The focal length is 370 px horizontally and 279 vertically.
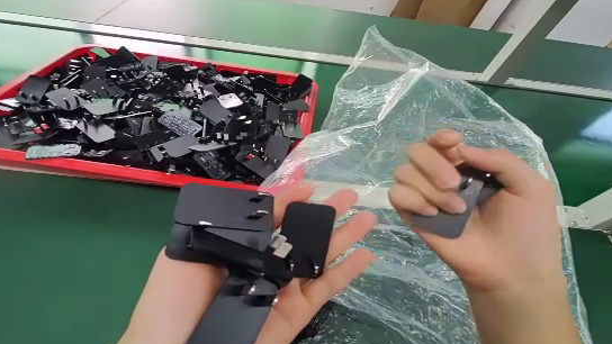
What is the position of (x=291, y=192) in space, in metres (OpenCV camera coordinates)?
(-0.018, 0.030, 0.444)

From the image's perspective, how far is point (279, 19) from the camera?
157.1 cm

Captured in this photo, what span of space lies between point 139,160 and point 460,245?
1.178 feet

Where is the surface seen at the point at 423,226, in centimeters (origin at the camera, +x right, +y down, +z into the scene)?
(6.9, 4.1, 22.8)

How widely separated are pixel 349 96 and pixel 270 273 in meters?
0.381

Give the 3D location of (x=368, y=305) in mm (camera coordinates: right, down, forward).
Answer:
(57, 157, 370)

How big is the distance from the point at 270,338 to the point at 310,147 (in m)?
0.313

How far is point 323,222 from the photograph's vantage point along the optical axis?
0.214m

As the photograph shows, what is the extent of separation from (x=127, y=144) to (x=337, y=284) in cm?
34.3

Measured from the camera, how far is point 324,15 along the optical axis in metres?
1.704

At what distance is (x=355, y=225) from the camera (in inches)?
8.72

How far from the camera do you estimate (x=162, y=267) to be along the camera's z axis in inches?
7.40

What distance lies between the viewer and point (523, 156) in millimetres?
547

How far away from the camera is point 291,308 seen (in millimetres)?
210

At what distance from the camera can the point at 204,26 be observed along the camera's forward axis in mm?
1365

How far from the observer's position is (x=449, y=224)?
221 millimetres
